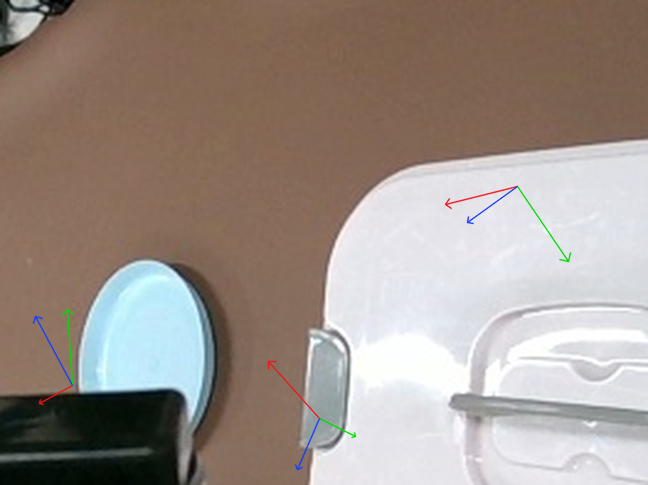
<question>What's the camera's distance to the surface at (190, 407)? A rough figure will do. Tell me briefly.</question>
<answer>Roughly 81 cm from the viewpoint.</answer>
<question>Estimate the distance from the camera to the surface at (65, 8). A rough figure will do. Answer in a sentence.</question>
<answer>It's 106 cm away.</answer>
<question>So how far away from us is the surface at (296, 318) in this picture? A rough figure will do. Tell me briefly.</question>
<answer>Depth: 75 cm.</answer>
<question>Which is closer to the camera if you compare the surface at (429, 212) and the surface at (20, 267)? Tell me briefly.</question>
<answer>The surface at (429, 212), by the look of it.</answer>
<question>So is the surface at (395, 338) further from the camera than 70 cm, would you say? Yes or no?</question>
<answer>no</answer>
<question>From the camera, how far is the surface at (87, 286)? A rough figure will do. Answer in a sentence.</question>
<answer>I'd say 95 cm.</answer>
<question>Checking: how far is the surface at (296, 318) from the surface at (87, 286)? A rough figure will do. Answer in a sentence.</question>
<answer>They're about 30 cm apart.</answer>
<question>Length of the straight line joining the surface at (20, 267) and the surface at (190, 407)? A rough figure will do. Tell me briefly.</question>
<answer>Somewhere around 34 cm.</answer>
